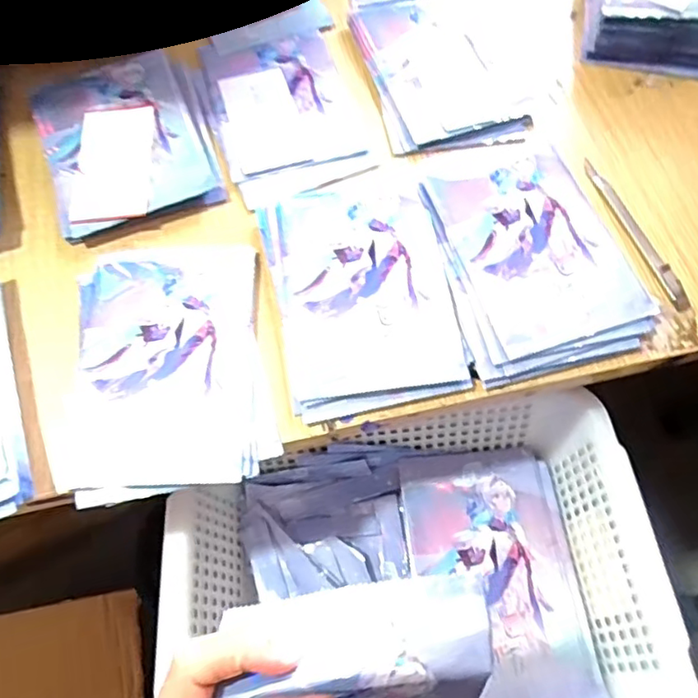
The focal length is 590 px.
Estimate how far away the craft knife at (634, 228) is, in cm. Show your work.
Edge pixels: (586, 158), (686, 309)
Real size across the line of sight ≈ 14.4 cm
Apparent size = √((686 - 586)² + (309 - 158)²) = 181 px
Distance from the camera = focal length × real size / apparent size = 590 × 14.4 / 181 = 46.9 cm
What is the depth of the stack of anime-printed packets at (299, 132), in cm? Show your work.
Edge pixels: (208, 46), (265, 206)
Real size across the line of sight ≈ 15.2 cm
Apparent size = √((265 - 208)² + (206 - 46)²) = 170 px
Distance from the camera = focal length × real size / apparent size = 590 × 15.2 / 170 = 52.8 cm
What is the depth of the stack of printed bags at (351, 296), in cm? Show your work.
Edge pixels: (335, 183), (388, 406)
Real size across the line of sight ≈ 17.2 cm
Apparent size = √((388 - 335)² + (406 - 183)²) = 229 px
Distance from the camera = focal length × real size / apparent size = 590 × 17.2 / 229 = 44.3 cm
